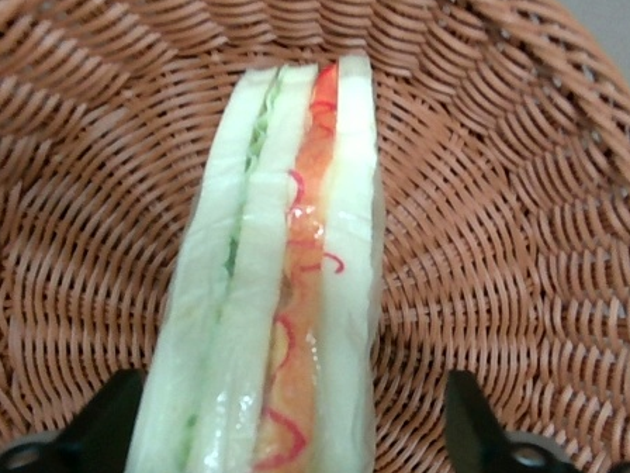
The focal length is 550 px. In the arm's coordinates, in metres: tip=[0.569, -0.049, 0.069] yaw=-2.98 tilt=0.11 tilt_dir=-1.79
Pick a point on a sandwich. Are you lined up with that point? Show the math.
Sandwich: pixel (288, 441)
Where the gripper would land: (299, 382)
Error right in the picture: about 0.000 m
Error up in the picture: about 0.010 m (measured in the arm's xy plane; from this camera angle, the point appears below the landing spot)
Picture right, in the arm's axes = (cos(yaw), sin(yaw)) = (cos(-2.98), sin(-2.98)) = (-0.987, -0.161)
Picture up, in the arm's axes = (-sin(yaw), cos(yaw)) = (0.161, -0.987)
Move = error right * picture right + error up * picture up = 0.000 * (-0.987, -0.161) + 0.010 * (0.161, -0.987) = (0.002, -0.010) m
Target = tip + move = (0.569, -0.049) + (0.002, -0.010) = (0.571, -0.059) m
Length of the move = sqrt(0.002^2 + (-0.010)^2) = 0.010 m
Lined up (within 0.02 m)? 0.010 < 0.02, so yes
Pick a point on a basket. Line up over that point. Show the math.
Basket: pixel (549, 214)
Where the gripper would land: (299, 382)
Error right in the picture: about 0.096 m
Error up in the picture: about 0.045 m
Picture right, in the arm's axes = (cos(yaw), sin(yaw)) = (cos(-2.98), sin(-2.98)) = (-0.987, -0.161)
Picture up, in the arm's axes = (-sin(yaw), cos(yaw)) = (0.161, -0.987)
Move = error right * picture right + error up * picture up = 0.096 * (-0.987, -0.161) + 0.045 * (0.161, -0.987) = (-0.088, -0.060) m
Target = tip + move = (0.569, -0.049) + (-0.088, -0.060) = (0.481, -0.109) m
Length of the move = sqrt((-0.088)^2 + (-0.060)^2) = 0.107 m
Lined up to begin with (within 0.02 m)? 0.107 >= 0.02, so no
